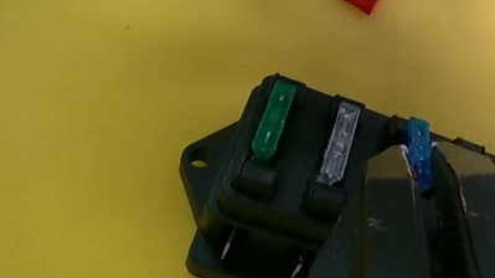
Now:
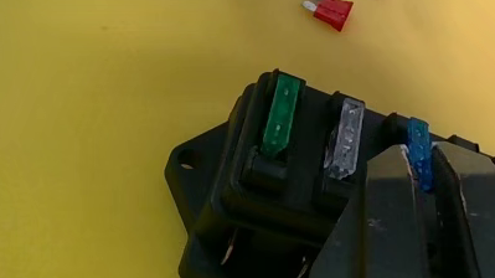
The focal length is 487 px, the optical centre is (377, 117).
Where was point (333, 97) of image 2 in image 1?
[333, 99]
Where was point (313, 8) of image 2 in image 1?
out of view
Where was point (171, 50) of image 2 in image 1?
[192, 44]
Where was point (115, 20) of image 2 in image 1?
[141, 16]
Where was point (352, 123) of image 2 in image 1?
[346, 128]
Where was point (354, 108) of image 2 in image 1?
[349, 112]
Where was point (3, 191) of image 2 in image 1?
[31, 190]
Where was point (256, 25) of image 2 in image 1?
[280, 12]
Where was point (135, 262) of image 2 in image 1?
[144, 258]
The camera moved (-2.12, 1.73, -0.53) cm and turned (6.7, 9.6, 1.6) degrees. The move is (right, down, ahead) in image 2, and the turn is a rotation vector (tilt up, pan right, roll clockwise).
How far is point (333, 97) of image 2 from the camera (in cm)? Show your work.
Match in image 1: (333, 99)
Lens distortion: small
Without the rotation = (333, 99) rotated by (-6.7, -9.6, -1.6) degrees = (249, 159)
Parallax in x = 249 - 333 = -84 px
Pixels from centre = 249 - 377 = -128 px
Depth = (focal length * move right - pixels from centre * move ahead) / parallax = (487 * (-2.12) - (-128) * (-0.53)) / (-84) = (-1032.44 - 67.84) / (-84) = -1100.28 / (-84) = 13.1 cm
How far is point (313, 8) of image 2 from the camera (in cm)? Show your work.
Match in image 1: out of view, so can't triangulate
Depth by eye ~ 19.8 cm
